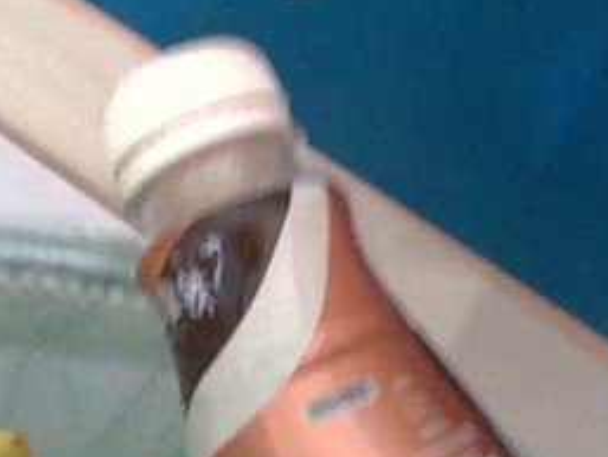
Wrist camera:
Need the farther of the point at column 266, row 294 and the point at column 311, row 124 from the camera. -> the point at column 311, row 124
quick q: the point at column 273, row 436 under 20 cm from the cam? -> yes
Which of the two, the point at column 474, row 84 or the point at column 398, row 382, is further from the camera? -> the point at column 474, row 84
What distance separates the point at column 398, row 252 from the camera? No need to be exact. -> roughly 42 cm
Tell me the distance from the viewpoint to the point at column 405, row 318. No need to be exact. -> roughly 15 cm
